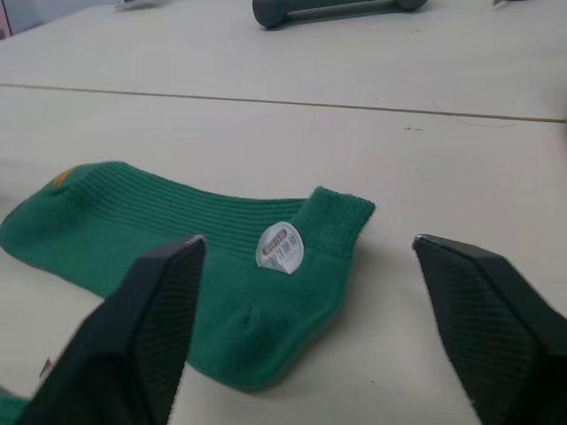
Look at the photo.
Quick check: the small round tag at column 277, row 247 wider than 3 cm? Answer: No
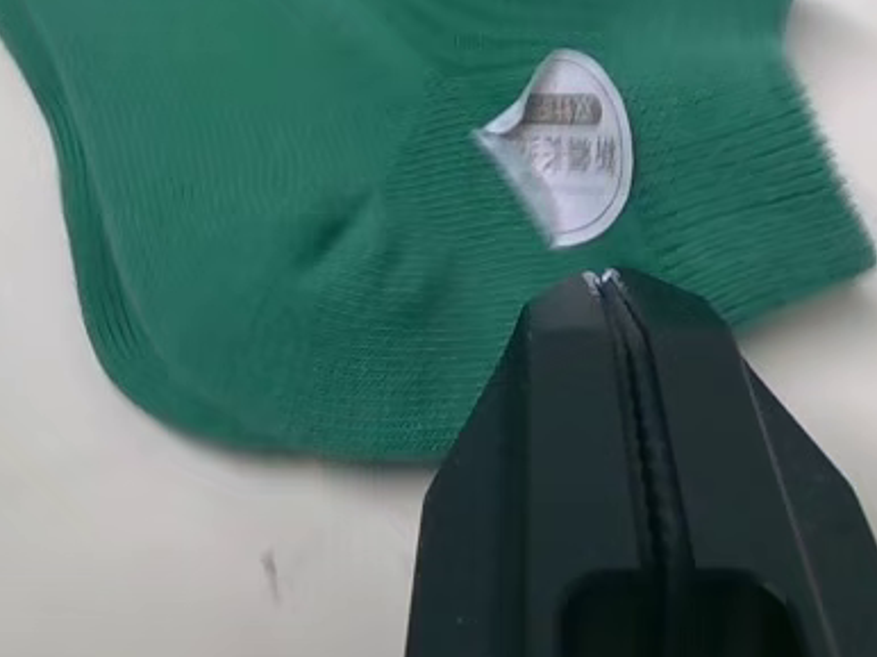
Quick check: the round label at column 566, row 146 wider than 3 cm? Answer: No
